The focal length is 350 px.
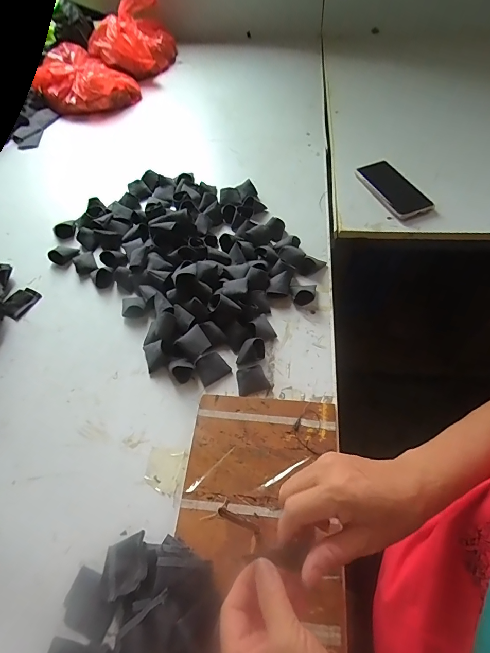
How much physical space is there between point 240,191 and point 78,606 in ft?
2.180

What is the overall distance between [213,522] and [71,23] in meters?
1.258

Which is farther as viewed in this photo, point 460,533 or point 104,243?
point 104,243

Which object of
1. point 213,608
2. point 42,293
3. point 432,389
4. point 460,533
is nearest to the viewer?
point 460,533

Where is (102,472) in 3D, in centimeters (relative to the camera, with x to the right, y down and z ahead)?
(-17.7, 18.1, 43.8)

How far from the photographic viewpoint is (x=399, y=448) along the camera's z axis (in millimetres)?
1111

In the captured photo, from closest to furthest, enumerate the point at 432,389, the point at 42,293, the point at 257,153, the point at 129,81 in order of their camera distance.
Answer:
the point at 42,293
the point at 257,153
the point at 129,81
the point at 432,389

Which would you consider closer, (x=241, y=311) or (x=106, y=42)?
(x=241, y=311)

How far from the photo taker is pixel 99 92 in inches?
35.44

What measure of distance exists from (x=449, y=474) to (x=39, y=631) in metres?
0.424

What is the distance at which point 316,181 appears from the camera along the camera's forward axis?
2.305ft

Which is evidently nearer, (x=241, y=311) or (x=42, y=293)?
(x=241, y=311)

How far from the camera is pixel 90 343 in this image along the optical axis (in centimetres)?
55.0

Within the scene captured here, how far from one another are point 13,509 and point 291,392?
363mm

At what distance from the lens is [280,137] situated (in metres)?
0.812

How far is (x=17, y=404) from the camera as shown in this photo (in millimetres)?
496

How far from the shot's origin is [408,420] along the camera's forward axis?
1110 millimetres

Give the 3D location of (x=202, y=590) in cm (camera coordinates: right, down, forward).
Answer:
(-4.1, 25.3, 33.2)

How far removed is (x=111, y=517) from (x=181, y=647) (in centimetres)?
15.6

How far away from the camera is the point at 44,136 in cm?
89.0

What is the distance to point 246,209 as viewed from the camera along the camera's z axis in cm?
64.4

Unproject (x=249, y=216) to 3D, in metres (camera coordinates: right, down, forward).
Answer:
(0.009, -0.194, 0.637)

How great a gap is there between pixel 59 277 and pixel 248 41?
3.241ft
